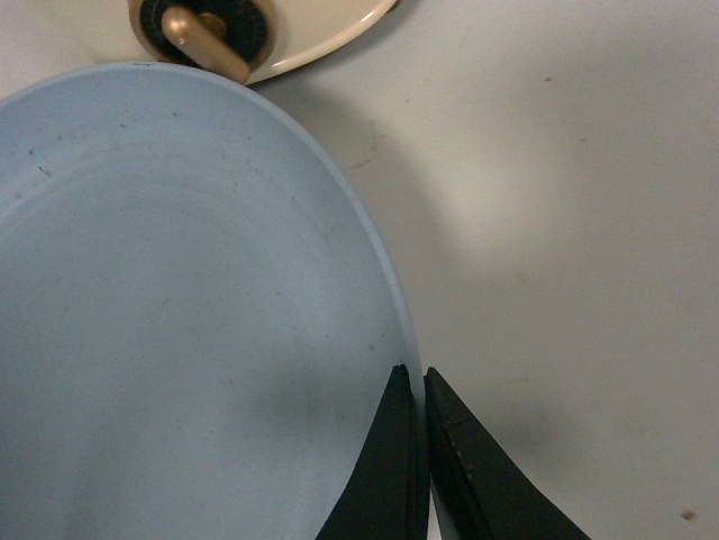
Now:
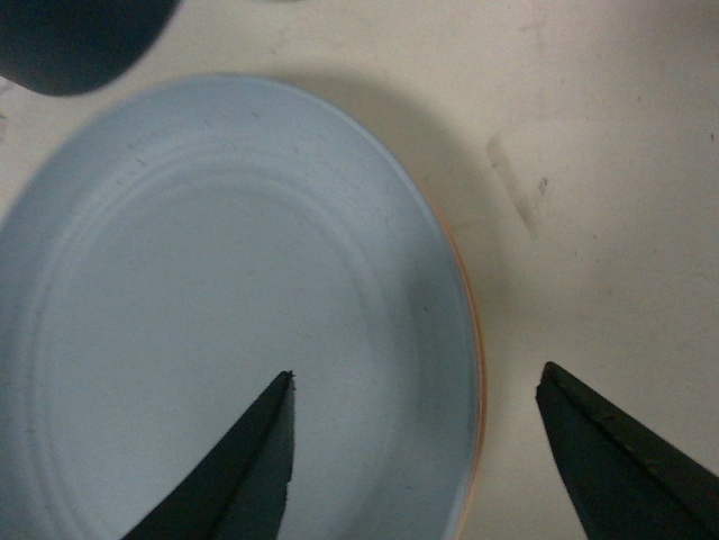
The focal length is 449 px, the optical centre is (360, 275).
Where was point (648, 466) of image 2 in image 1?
on the gripper
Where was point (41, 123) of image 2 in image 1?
out of view
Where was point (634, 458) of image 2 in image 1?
on the gripper
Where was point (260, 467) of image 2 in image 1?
on the gripper
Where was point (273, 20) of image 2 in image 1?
out of view
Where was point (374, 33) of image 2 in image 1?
out of view
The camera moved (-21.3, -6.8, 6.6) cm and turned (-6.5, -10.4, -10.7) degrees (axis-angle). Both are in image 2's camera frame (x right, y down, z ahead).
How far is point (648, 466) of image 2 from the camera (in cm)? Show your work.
Same point in image 1: it moves with the camera, so can't triangulate
Depth by eye: about 7.2 cm
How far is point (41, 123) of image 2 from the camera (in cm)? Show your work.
Same point in image 1: out of view, so can't triangulate
Depth by eye: about 25.6 cm
